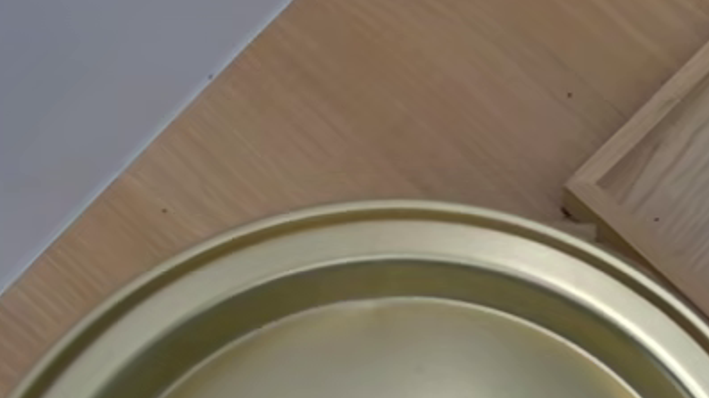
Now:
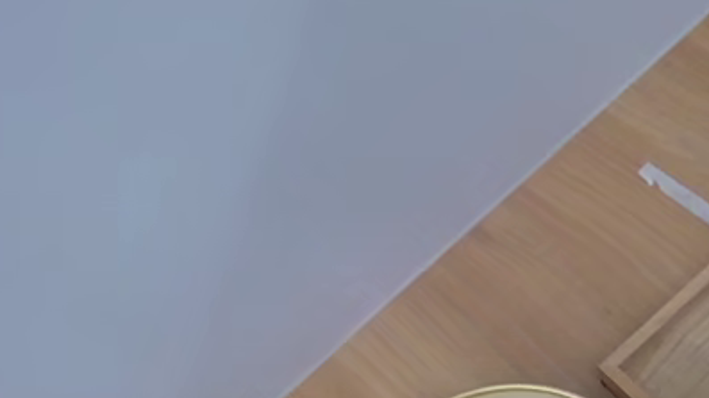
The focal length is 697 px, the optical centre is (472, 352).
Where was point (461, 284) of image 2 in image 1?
[328, 52]
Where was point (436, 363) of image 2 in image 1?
[294, 185]
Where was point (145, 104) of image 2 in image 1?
out of view
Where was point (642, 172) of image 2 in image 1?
out of view
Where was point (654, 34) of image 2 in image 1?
out of view
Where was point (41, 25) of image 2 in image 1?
out of view
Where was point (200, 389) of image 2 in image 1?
out of view
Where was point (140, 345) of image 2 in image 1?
out of view
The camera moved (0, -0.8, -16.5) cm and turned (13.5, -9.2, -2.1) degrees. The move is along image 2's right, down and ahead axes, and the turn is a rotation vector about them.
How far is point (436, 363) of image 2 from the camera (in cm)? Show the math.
In image 1: (294, 185)
Lens distortion: small
Corrected for the turn = (294, 185) rotated by (-13.5, 9.2, 2.1) degrees = (416, 351)
Parallax in x = 416 - 436 = -20 px
Pixels from centre = 416 - 472 = -56 px
Depth = (focal length · move right - pixels from centre · move ahead) / parallax = (697 · 0 - (-56) · (-16.5)) / (-20) = (0 - 924) / (-20) = -924 / (-20) = 46.2 cm
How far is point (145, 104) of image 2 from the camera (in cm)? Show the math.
In image 1: out of view, so can't triangulate
Depth ≈ 28.0 cm
